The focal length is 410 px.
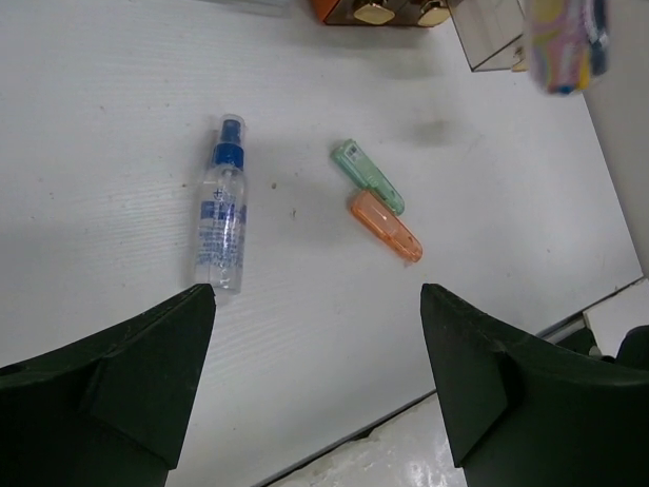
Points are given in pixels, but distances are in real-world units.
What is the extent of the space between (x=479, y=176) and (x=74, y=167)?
0.398 metres

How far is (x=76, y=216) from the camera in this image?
0.862 feet

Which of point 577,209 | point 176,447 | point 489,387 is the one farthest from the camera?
point 577,209

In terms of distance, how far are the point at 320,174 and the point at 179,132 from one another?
120 mm

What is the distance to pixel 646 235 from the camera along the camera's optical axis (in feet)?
2.004

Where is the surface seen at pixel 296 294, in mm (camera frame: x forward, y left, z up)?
(327, 22, -40)

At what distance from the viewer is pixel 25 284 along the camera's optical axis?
242mm

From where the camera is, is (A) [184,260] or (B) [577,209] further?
(B) [577,209]

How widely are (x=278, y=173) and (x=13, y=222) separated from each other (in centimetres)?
18.2

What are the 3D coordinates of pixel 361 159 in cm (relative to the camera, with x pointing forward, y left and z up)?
(37.2, -3.4, 7.5)

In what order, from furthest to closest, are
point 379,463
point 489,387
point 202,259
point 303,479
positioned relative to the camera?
point 379,463
point 303,479
point 202,259
point 489,387

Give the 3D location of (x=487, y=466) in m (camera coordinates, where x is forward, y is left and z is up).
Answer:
(0.086, -0.035, -0.047)

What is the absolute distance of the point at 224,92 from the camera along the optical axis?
333 mm

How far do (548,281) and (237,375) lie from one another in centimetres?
39.2

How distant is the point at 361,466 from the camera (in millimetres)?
321

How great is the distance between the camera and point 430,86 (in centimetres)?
46.0

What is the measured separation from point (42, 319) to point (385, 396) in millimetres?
256

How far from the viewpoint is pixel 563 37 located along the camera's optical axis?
0.221m

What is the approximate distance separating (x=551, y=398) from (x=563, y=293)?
0.516 meters

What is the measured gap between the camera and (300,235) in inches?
13.37

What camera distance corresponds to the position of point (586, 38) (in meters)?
0.214

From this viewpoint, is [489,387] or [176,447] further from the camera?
[176,447]
